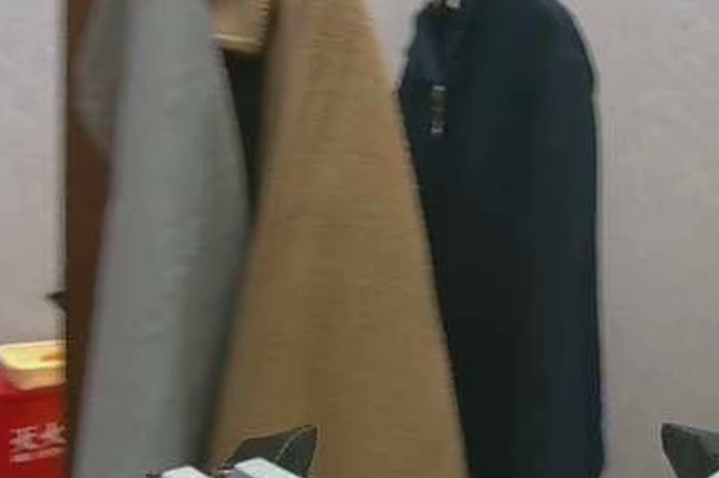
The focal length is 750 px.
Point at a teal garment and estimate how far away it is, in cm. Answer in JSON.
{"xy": [156, 107], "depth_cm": 38.4}
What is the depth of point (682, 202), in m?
1.873
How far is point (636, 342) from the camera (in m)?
1.982
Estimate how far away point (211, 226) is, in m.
0.413
